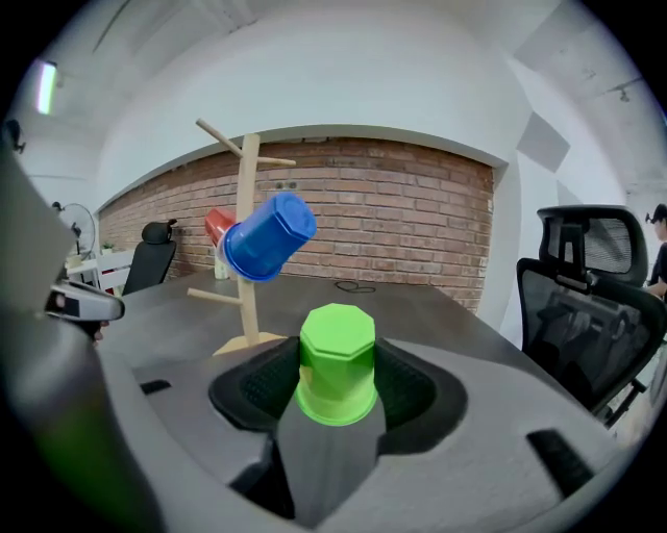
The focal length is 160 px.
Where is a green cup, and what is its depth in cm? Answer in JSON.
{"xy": [337, 392], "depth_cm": 9.8}
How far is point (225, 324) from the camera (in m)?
0.316
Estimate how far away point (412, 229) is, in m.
0.683
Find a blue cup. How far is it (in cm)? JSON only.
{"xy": [257, 245], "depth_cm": 12.6}
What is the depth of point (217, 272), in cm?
61.2
